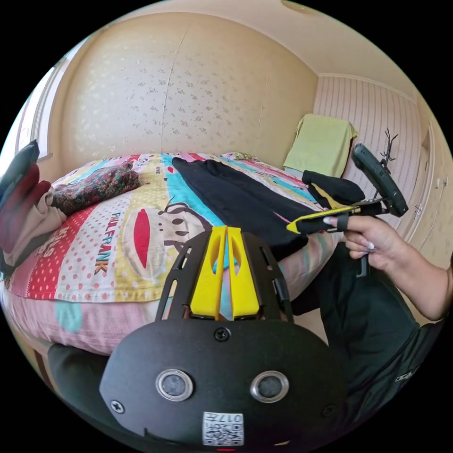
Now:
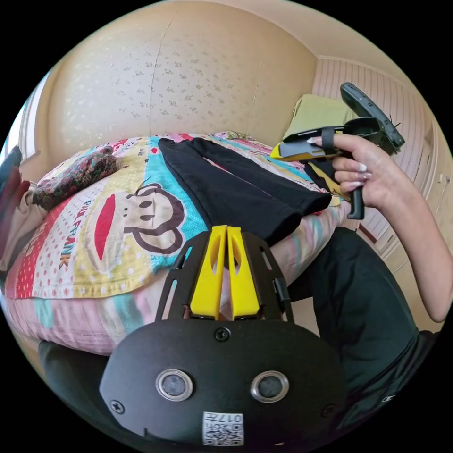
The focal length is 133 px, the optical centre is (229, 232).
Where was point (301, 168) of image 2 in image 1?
[305, 188]
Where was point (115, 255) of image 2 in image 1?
[159, 264]
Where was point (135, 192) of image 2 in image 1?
[164, 209]
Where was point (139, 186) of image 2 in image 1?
[167, 204]
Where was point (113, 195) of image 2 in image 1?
[143, 209]
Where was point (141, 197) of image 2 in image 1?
[172, 215]
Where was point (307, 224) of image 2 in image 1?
[313, 240]
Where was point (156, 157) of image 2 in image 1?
[174, 177]
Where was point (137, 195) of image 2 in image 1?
[167, 212]
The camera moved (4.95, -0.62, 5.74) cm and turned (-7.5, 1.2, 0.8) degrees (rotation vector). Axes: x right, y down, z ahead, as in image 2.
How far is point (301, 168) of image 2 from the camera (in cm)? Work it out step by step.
Same point in image 1: (305, 188)
Lens distortion: too large to triangulate
Depth: about 86.1 cm
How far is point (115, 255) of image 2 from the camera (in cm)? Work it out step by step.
Same point in image 1: (159, 264)
Lens distortion: too large to triangulate
Depth: about 16.3 cm
